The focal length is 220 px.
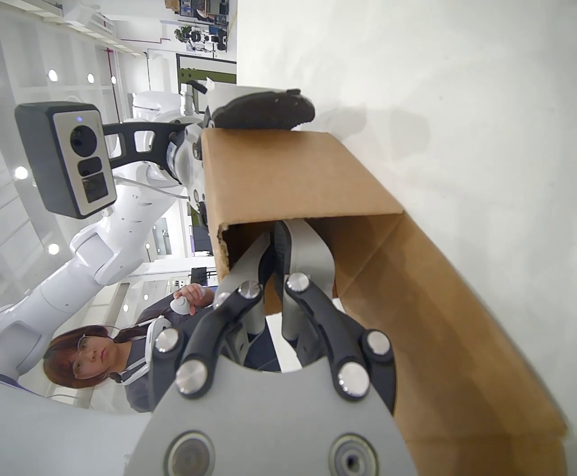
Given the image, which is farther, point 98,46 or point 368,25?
point 98,46

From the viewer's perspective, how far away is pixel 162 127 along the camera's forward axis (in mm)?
196

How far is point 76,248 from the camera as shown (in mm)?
395

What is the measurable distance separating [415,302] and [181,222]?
231.48 inches

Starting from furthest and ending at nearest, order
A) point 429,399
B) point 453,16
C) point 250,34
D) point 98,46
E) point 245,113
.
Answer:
point 98,46 > point 250,34 > point 245,113 > point 429,399 > point 453,16

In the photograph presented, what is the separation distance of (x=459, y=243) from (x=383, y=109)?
65 mm

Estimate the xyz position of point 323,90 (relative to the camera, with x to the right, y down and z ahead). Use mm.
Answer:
(31, -91, 139)

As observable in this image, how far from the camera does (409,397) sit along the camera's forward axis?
9.0cm

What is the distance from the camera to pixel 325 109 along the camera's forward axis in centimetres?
14.0

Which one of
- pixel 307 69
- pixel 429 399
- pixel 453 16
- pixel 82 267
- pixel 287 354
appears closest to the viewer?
pixel 453 16

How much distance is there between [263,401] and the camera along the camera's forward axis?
0.05 meters

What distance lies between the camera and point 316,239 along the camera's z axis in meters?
0.10

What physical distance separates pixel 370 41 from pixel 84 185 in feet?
0.58

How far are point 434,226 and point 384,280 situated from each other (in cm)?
3.8

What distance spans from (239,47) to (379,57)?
1.524 feet

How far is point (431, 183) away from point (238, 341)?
91 mm

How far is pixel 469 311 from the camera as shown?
0.07 m

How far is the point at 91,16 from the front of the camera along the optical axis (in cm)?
363.8

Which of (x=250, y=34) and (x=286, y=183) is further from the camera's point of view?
(x=250, y=34)

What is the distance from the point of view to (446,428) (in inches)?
2.86

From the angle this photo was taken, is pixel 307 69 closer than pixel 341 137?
No

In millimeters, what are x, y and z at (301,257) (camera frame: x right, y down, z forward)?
(10, 13, 94)

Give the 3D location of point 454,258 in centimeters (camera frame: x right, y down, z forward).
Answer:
(6.0, 1.1, 6.8)
